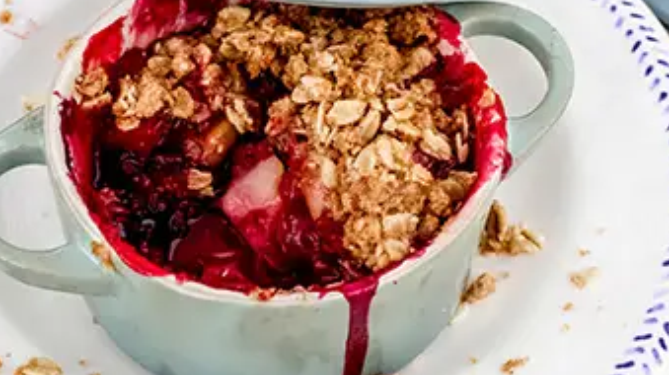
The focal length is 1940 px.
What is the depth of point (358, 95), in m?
0.440
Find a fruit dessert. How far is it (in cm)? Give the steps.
Position in the image: (275, 139)
Opposite edges: (66, 139), (504, 135)
Apparent size = sqrt((504 - 66)^2 + (139 - 135)^2) = 438 px
True size: about 10.0 cm
Depth = focal length * true size / apparent size = 1940 * 10.0 / 438 = 44.3 cm
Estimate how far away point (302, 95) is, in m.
0.440
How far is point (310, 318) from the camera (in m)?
0.413
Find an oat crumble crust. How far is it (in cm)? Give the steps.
Position in the image: (320, 111)
Opposite edges: (95, 68), (474, 174)
Apparent size = sqrt((474 - 95)^2 + (174 - 68)^2) = 394 px
True size: about 9.0 cm
Depth = focal length * true size / apparent size = 1940 * 9.0 / 394 = 44.3 cm
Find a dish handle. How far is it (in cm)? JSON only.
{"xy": [0, 249], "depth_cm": 41.4}
